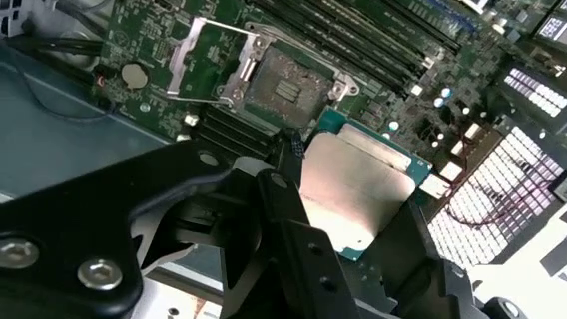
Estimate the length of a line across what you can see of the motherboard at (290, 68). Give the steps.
Actual size ≈ 32.3 cm
Edges: (97, 68), (498, 68)
Size in pixels = 498 - 97 = 401 px
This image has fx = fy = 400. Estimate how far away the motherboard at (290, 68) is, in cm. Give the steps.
Distance = focal length * actual size / size in pixels = 400 * 32.3 / 401 = 32.2 cm
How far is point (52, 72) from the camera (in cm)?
33.2
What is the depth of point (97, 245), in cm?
6.9
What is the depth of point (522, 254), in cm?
23.2
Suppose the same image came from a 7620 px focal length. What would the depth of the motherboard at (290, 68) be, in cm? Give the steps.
Distance = focal length * actual size / size in pixels = 7620 * 32.3 / 401 = 613.8 cm
